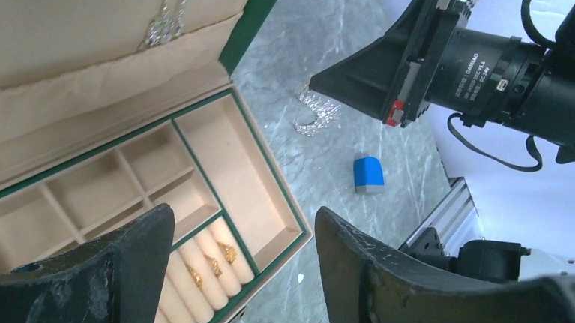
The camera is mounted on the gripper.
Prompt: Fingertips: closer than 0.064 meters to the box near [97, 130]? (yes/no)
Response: no

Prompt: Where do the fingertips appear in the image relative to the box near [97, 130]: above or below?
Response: below

